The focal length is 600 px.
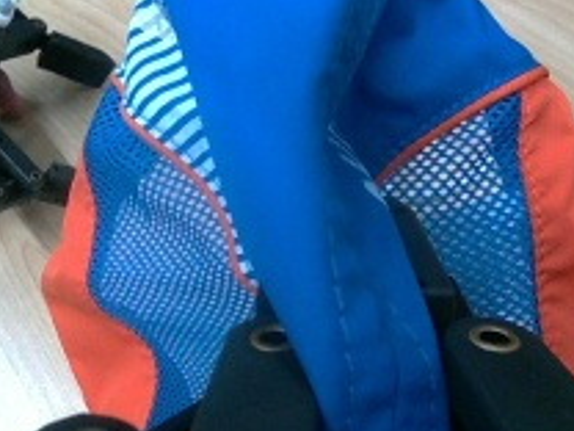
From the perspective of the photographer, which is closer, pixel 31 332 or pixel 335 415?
pixel 335 415

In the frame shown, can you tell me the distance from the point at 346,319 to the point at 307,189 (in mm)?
17

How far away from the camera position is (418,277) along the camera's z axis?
8.5cm

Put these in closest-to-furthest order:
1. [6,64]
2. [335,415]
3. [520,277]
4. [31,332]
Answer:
[335,415] < [520,277] < [31,332] < [6,64]

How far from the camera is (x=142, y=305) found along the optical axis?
12.2 cm

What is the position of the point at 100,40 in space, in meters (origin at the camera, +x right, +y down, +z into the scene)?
(-0.124, -0.116, 0.398)

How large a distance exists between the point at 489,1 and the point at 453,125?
12.62 inches

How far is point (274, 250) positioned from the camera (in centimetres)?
7.7

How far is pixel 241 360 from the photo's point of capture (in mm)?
72

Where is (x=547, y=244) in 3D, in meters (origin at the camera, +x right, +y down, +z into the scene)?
(0.049, 0.005, 0.112)

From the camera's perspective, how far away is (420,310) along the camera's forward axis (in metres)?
0.077

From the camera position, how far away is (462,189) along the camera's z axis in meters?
0.116

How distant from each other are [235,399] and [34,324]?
0.262m

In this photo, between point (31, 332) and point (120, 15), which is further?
point (120, 15)

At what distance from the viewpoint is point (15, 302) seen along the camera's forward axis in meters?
0.303

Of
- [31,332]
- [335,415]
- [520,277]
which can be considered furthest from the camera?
[31,332]

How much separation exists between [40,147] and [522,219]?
312mm

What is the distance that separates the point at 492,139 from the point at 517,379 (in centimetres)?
6.2

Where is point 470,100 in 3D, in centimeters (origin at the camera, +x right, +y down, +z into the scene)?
(3.6, -2.3, 11.8)

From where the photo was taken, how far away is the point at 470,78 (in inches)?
4.69

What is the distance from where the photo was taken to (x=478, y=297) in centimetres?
11.4

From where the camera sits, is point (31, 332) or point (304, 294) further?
point (31, 332)

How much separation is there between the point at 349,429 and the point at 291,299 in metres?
0.016
